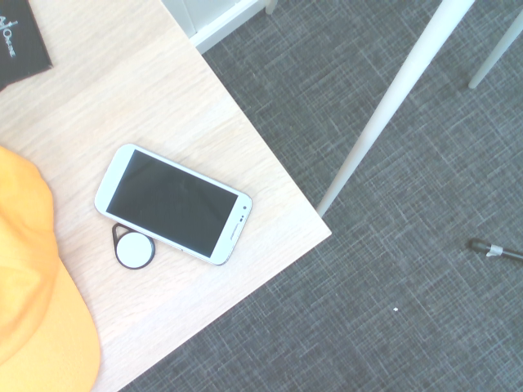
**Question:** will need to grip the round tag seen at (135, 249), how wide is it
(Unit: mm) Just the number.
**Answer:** 37

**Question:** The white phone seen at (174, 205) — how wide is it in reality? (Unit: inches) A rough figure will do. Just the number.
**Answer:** 3

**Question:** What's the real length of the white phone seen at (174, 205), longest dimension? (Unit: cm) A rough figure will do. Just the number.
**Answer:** 13

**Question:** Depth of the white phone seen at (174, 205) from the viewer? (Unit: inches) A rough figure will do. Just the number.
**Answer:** 17

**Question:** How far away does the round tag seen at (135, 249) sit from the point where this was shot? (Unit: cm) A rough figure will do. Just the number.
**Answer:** 43

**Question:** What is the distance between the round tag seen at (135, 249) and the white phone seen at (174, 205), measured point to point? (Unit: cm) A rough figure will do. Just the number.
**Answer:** 5

